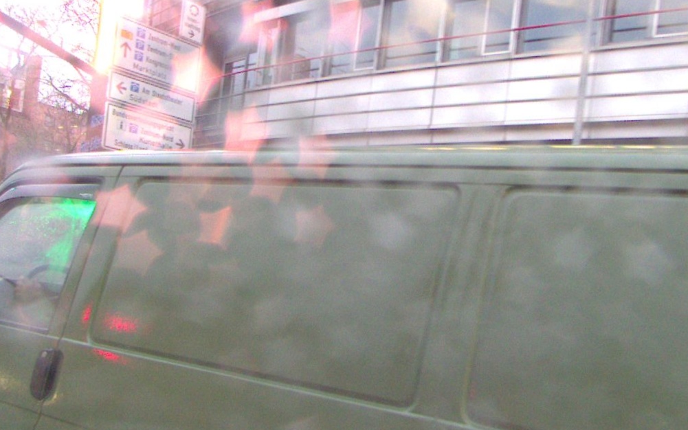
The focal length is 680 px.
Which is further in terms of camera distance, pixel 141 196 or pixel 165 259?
pixel 141 196

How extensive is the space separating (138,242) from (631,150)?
55.7 inches

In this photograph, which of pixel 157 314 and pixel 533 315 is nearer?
pixel 533 315

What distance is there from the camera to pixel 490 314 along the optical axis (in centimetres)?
134

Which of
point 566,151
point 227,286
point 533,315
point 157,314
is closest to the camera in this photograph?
point 533,315

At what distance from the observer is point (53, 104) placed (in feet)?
50.4

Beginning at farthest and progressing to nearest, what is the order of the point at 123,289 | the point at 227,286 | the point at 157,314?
the point at 123,289, the point at 157,314, the point at 227,286

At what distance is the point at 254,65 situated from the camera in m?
2.03

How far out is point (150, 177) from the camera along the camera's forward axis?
220cm

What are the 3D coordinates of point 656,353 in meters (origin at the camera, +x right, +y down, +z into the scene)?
(0.55, 0.23, 1.16)

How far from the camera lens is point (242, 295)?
169 centimetres

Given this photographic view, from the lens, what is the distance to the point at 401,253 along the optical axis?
1494mm

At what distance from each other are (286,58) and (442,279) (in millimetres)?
817

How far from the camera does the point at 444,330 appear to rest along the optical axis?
1.52 metres

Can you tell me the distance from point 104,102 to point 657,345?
15691 millimetres

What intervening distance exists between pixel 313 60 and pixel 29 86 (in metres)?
14.9

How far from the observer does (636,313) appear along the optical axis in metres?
1.20

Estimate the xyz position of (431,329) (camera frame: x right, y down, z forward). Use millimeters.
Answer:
(201, 252, 1532)

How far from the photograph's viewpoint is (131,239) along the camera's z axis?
2145 mm

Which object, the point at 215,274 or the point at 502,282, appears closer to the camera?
the point at 502,282

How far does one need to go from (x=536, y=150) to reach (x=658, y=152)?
0.26 metres

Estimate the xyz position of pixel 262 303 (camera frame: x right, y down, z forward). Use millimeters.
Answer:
(-197, 206, 1622)

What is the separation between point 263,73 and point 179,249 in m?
0.54
